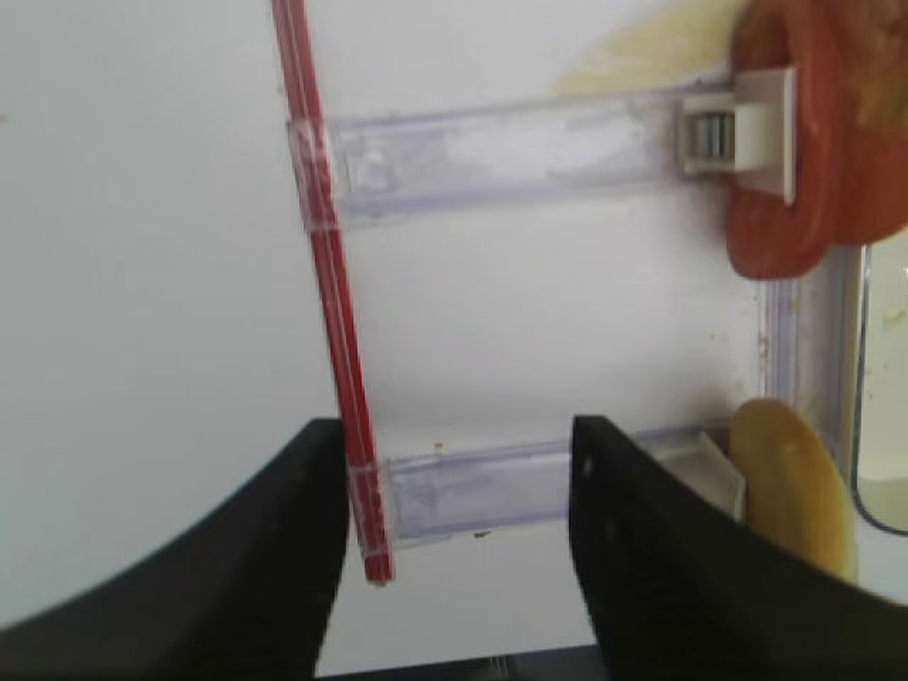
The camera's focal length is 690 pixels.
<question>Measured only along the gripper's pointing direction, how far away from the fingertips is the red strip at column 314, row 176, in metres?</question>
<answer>Still 0.142 metres.</answer>
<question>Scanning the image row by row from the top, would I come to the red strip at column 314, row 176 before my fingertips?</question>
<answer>Yes.</answer>
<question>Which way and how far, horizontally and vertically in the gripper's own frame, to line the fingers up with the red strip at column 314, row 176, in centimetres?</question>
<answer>Go 4.9 centimetres to the left and 2.4 centimetres up.</answer>
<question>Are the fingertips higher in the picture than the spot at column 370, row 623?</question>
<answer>Yes.</answer>
